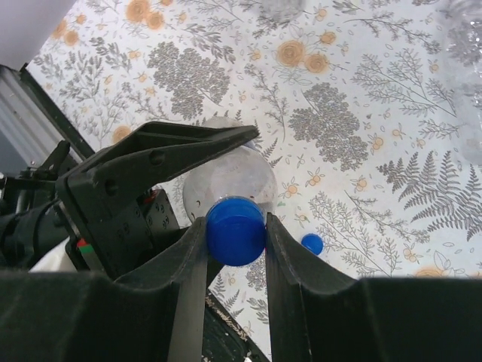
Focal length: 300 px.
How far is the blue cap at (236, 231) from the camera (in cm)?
14.6
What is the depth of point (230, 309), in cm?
44.1
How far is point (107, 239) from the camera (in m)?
0.140
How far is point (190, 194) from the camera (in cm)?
19.6
